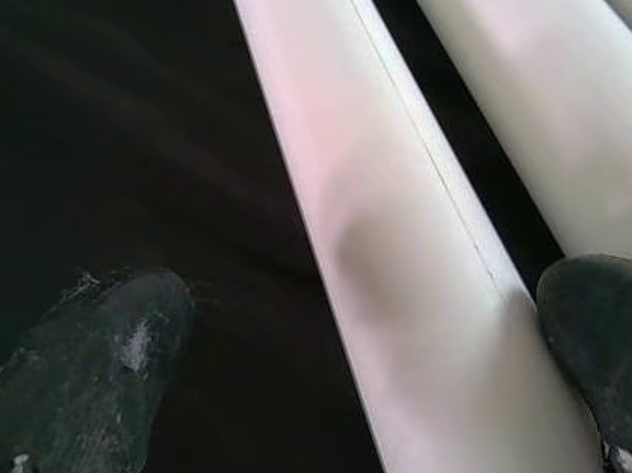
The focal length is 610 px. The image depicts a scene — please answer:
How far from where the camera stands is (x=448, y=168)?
0.117 m

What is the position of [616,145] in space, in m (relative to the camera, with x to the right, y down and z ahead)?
(0.054, -0.016, 0.108)

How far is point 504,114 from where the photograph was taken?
12.6 centimetres

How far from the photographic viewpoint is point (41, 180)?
0.516 feet

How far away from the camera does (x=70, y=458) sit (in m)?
0.063

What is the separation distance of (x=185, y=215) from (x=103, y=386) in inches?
3.29

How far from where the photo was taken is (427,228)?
0.106 meters

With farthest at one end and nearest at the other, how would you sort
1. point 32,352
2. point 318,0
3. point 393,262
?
point 318,0 > point 393,262 > point 32,352

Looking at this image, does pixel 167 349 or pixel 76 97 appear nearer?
pixel 167 349

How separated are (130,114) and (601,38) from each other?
11.8cm

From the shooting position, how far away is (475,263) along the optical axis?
0.337 feet

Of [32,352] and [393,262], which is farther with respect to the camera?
[393,262]

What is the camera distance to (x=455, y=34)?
0.455ft

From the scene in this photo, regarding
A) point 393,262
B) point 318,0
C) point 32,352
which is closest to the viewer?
point 32,352

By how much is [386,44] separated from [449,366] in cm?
7.7

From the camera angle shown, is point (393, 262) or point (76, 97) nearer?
point (393, 262)

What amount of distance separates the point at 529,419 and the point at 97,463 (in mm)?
59

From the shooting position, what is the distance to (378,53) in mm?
133

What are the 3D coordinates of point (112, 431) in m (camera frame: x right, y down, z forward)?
(-0.024, 0.023, 0.071)

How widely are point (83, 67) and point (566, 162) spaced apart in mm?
136

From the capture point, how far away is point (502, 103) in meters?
0.125

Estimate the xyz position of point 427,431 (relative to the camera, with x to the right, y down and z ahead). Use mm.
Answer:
(17, 29, 91)

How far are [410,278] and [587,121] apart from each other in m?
0.046
